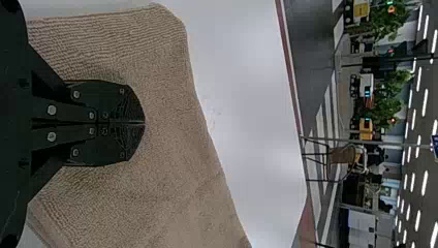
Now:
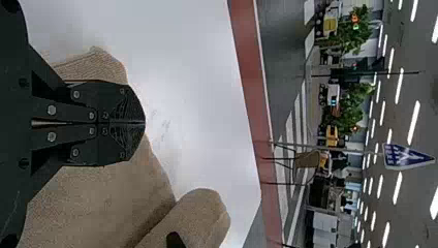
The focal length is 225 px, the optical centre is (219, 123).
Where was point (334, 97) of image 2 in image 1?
[367, 88]
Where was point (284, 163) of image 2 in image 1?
[316, 159]
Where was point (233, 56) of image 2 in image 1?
[278, 38]
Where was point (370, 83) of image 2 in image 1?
[408, 70]
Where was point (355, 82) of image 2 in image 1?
[391, 70]
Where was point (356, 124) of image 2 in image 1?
[394, 116]
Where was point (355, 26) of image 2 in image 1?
[391, 9]
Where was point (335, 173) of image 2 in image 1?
[370, 168]
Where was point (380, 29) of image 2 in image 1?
[420, 10]
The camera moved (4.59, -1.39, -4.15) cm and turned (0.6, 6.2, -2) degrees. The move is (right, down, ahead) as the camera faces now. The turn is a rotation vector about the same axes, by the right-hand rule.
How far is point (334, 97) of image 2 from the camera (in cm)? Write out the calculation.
Match in image 1: (367, 88)
Lens distortion: small
With the camera's turn undone = (367, 88) rotated by (-0.6, -6.2, 2) degrees = (335, 97)
Parallax in x = 335 - 334 = 1 px, too small to triangulate
Depth by eye ≈ 863.5 cm
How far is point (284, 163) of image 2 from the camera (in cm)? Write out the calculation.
Match in image 1: (316, 159)
Lens distortion: small
With the camera's turn undone = (316, 159) rotated by (-0.6, -6.2, 2) degrees = (287, 163)
Parallax in x = 287 - 284 = 3 px, too small to triangulate
Depth by eye ≈ 448.5 cm
